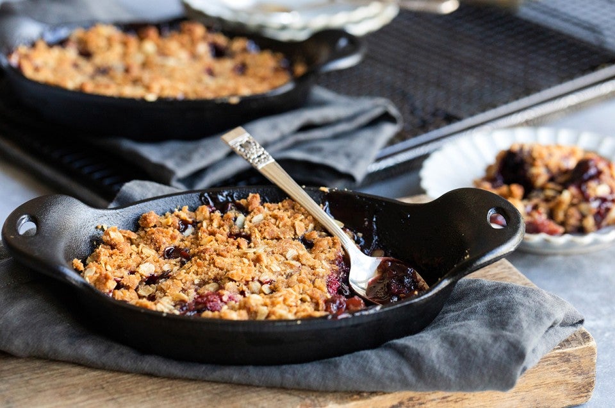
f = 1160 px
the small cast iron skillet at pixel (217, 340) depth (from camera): 0.522 metres
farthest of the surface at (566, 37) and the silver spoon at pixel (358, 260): the surface at (566, 37)
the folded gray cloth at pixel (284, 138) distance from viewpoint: 0.810 metres
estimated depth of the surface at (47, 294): 0.584 metres
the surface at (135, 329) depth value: 0.536 metres
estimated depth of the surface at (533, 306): 0.566 metres
